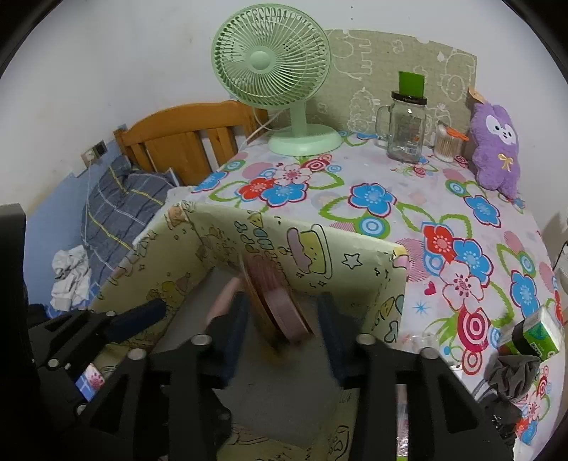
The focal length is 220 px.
farther from camera (point <418, 406> vs point <463, 179>) = point <463, 179>
the green fan z distance from camera (inches) = 9.7
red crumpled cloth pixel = Red crumpled cloth not visible.
pixel of the blurred brown-and-pink pack = <275, 298>
